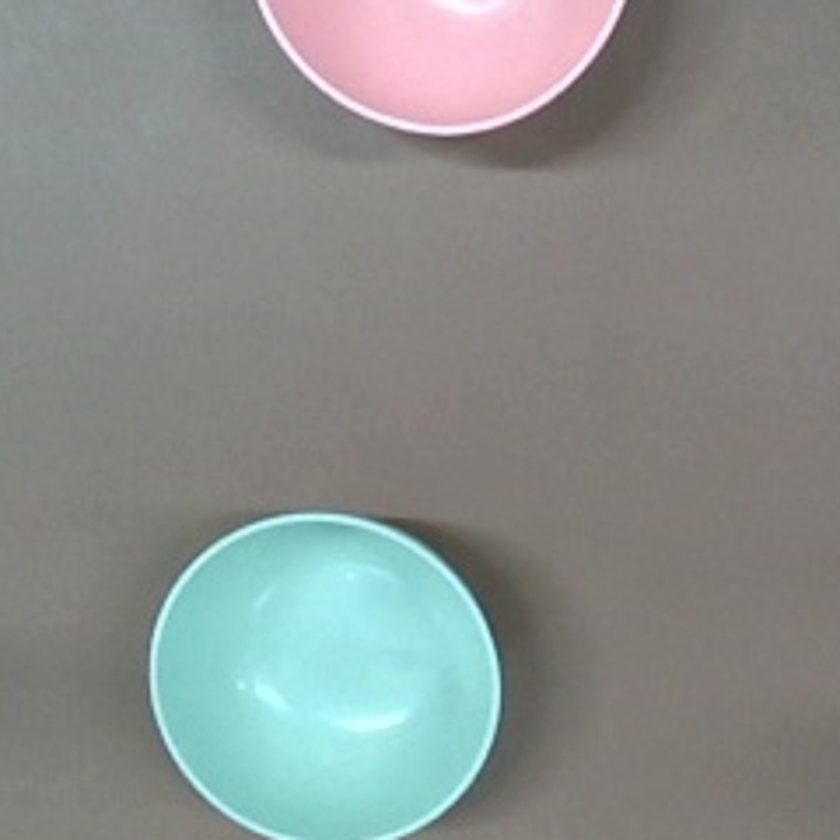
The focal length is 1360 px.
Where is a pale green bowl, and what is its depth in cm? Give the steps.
Position in the image: (323, 663)
Edges: (152, 682), (498, 682)
Apparent size = 498 − 152 = 346 px
Real size ≈ 13.4 cm
Distance from the camera = focal length × real size ÷ apparent size = 1360 × 13.4 ÷ 346 = 52.7 cm
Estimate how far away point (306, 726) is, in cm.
56.1
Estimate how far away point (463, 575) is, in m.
0.560
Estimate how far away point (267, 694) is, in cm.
55.6
